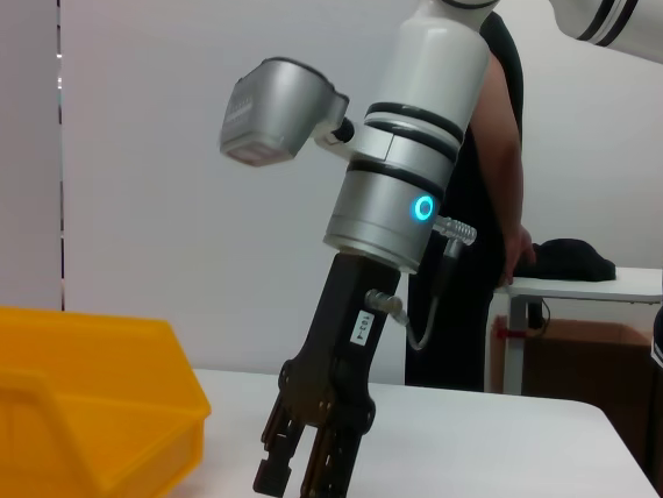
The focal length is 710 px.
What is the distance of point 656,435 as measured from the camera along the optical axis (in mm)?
2353

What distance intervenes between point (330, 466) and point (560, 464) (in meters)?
0.274

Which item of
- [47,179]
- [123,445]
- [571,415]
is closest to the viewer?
[123,445]

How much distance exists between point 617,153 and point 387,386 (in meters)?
2.256

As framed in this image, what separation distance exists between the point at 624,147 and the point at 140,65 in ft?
7.633

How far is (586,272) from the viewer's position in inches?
85.25

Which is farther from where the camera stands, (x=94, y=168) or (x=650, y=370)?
(x=650, y=370)

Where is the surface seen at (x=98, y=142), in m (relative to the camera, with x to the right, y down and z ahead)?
(-0.272, -0.124, 0.824)

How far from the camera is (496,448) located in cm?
61.2

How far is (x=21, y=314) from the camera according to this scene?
0.524 m

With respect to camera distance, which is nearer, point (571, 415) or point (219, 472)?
point (219, 472)

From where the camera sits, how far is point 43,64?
79.9 cm

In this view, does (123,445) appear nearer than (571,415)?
Yes

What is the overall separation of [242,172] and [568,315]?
2.351 m

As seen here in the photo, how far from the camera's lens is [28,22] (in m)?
0.767

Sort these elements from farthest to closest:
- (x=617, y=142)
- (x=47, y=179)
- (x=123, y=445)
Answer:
(x=617, y=142) → (x=47, y=179) → (x=123, y=445)

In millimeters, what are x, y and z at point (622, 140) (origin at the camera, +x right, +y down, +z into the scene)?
(1088, -407, 2718)

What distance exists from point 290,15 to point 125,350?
17.32 inches

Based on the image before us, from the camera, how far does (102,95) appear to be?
0.817 meters

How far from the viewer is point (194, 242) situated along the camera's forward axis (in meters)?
0.823

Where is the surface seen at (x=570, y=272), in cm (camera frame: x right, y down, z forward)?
(72.3, 7.3, 218.4)

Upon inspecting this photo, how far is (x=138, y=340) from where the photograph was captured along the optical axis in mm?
505

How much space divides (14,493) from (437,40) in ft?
1.172
